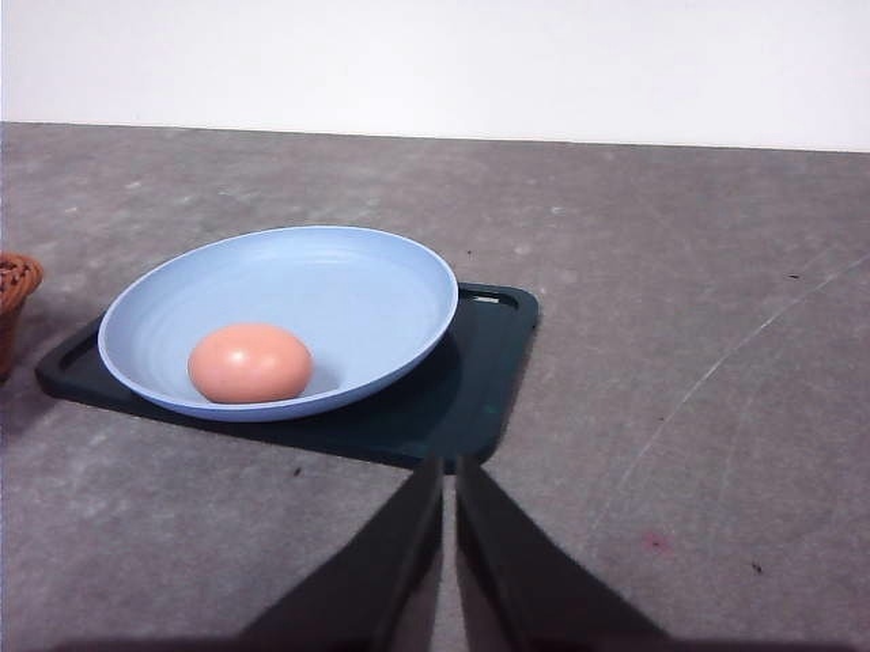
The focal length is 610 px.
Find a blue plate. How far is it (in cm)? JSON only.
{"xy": [370, 298], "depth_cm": 39.5}
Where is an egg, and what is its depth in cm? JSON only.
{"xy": [242, 363], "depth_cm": 28.6}
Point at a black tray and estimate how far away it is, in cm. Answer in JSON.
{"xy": [445, 410], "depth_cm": 31.1}
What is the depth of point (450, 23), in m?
0.655
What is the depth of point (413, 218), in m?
0.531
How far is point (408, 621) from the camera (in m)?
0.074
